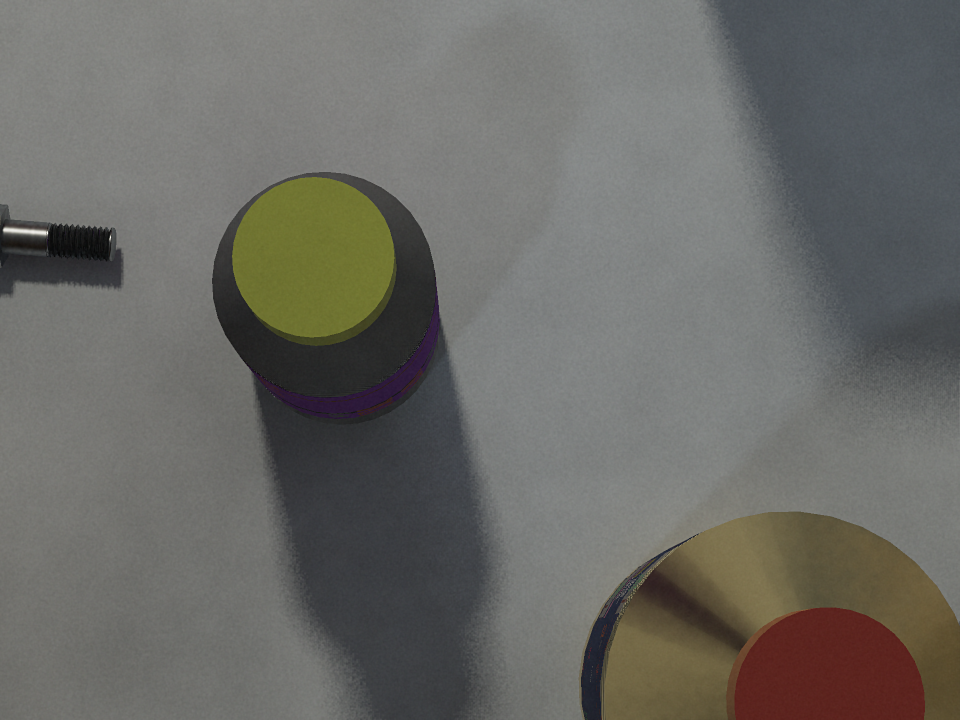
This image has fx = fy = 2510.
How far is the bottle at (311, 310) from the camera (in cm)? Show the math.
Physical size ≈ 4.3 cm
Opposite edges: (241, 357), (424, 235)
Size in pixels = √((424 - 241)² + (357 - 235)²) = 220 px
Distance from the camera = focal length × physical size / size in pixels = 2510 × 4.3 / 220 = 49.1 cm
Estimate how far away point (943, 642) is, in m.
0.435
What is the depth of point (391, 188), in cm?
56.9
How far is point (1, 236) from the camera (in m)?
0.557
